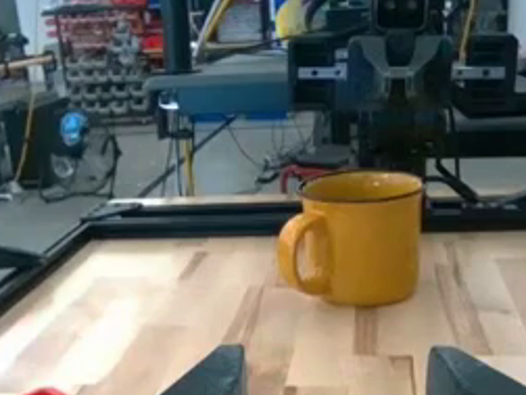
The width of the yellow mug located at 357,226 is 11.7 centimetres.
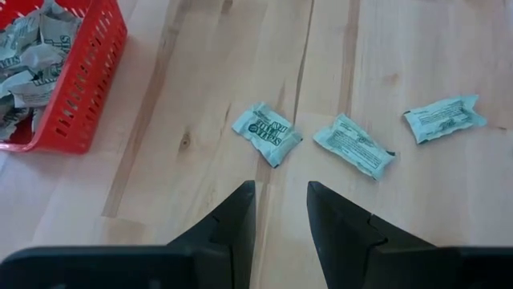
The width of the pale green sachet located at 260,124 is 3.2 centimetres.
